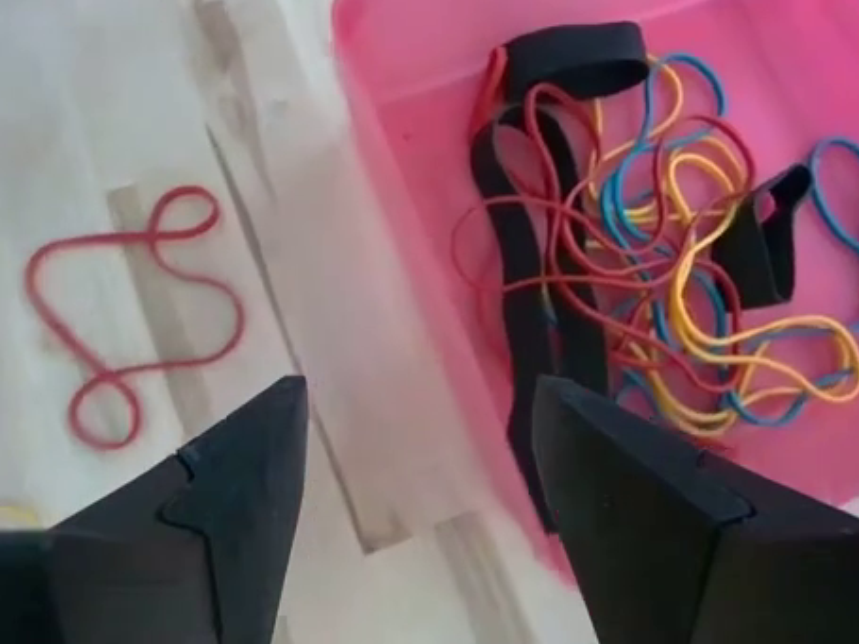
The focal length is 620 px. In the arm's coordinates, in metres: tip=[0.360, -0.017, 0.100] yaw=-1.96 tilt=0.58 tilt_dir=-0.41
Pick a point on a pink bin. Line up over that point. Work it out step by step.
Pink bin: pixel (837, 44)
Where the gripper would land: (399, 425)
Gap right in the image ≈ 0.192 m
Gap up in the image ≈ 0.163 m
Image right, in the arm's axes = (cos(yaw), sin(yaw)) = (cos(-1.96), sin(-1.96)) = (-0.379, -0.925)
Image up, in the arm's axes = (-sin(yaw), cos(yaw)) = (0.925, -0.379)
Move = gap right × image right + gap up × image up = 0.192 × (-0.379, -0.925) + 0.163 × (0.925, -0.379) = (0.078, -0.239) m
Target = tip + move = (0.360, -0.017) + (0.078, -0.239) = (0.438, -0.256) m
Length of the move = √(0.078² + (-0.239)²) = 0.251 m
Lined up to begin with (within 0.02 m)? 0.251 ≥ 0.02, so no
